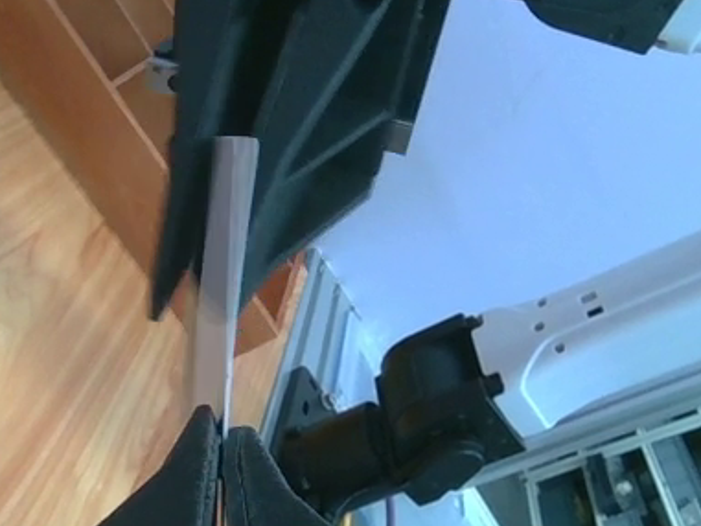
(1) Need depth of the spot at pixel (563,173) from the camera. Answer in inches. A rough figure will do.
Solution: The depth is 30in.
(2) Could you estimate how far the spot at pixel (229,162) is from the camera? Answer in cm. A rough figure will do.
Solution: Somewhere near 17cm.
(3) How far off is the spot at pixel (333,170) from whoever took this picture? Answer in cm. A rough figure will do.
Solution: 21cm, roughly.
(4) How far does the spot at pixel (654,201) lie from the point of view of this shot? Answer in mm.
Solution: Its depth is about 775mm.
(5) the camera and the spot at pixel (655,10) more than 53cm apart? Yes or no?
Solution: No.
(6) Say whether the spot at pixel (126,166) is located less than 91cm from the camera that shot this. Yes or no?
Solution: Yes.
